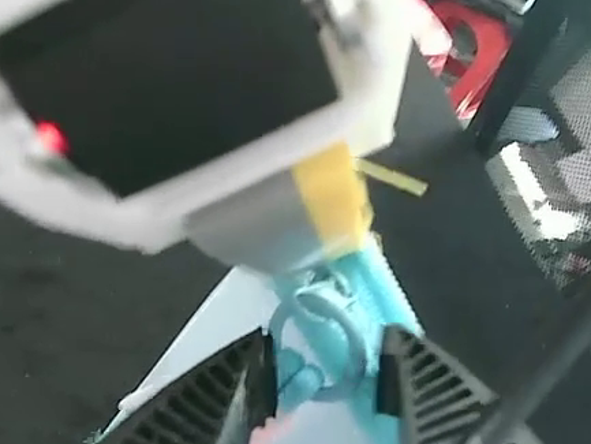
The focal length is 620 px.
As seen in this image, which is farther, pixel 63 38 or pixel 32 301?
pixel 32 301

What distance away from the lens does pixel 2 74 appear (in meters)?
0.092

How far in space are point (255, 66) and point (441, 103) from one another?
556mm

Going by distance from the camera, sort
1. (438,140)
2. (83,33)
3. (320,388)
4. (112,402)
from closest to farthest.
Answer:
(83,33) < (320,388) < (112,402) < (438,140)

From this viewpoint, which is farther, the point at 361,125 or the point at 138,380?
the point at 138,380

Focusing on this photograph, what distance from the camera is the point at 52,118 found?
0.096 meters

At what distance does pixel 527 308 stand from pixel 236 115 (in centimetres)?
45.2

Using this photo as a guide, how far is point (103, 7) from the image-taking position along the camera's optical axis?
0.088m

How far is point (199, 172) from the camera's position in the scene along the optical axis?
4.08 inches

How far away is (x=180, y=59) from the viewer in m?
0.093

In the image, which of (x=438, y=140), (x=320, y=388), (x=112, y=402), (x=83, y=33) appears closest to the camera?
(x=83, y=33)

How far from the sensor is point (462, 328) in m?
0.448

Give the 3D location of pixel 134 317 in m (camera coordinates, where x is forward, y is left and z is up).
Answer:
(0.341, 0.088, -0.052)

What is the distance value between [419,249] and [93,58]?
0.407 m

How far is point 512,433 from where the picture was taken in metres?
0.090

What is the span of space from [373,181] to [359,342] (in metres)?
0.369

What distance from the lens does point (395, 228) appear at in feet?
1.566

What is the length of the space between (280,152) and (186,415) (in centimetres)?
4.6

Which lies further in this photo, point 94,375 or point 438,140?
point 438,140

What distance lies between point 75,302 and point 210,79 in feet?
0.867

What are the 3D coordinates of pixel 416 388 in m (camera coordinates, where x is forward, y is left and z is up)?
(0.108, -0.021, -0.029)

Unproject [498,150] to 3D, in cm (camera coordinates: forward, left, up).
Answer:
(59.3, -19.7, 6.9)

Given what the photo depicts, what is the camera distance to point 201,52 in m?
0.093
